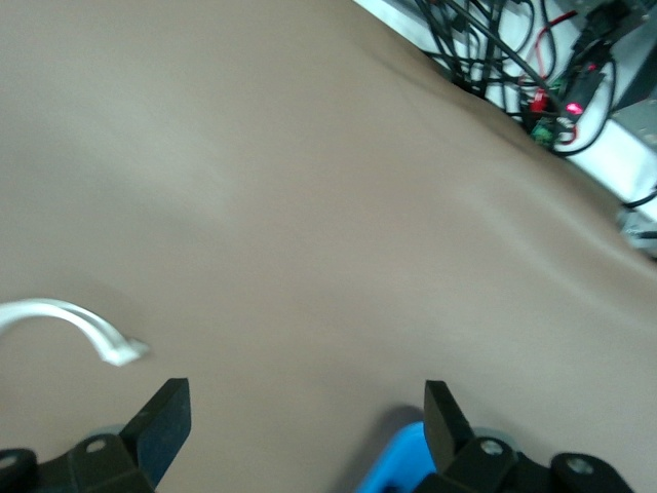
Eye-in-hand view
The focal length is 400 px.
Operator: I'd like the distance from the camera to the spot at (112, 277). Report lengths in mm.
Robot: 401 mm
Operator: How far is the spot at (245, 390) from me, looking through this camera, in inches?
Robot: 16.5 in
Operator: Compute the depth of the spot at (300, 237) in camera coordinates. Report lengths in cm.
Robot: 41.8 cm
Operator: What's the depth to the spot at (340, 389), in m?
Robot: 0.428 m
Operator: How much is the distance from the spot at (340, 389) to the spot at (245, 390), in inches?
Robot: 3.9 in
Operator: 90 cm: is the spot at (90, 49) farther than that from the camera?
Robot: no
